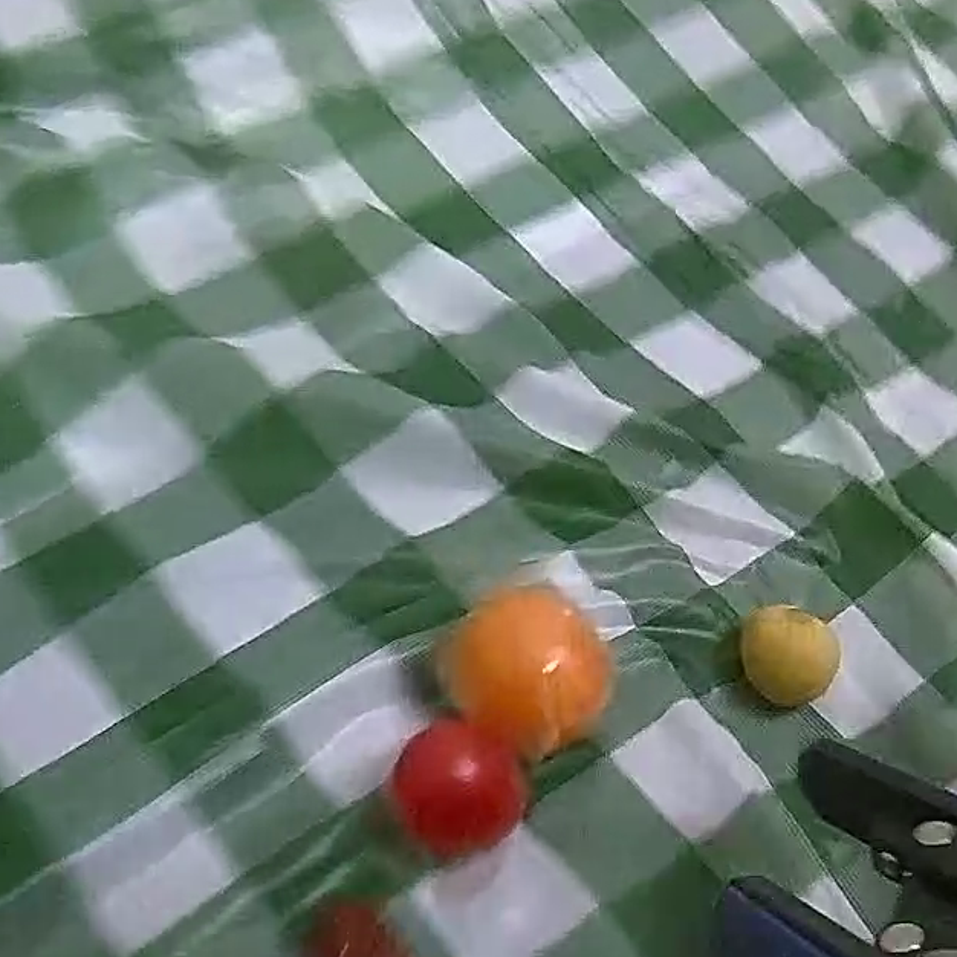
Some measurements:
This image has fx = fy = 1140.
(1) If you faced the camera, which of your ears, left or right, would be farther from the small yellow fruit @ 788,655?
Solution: right
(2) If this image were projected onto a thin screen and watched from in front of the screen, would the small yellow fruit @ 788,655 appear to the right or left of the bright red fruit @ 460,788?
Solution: right
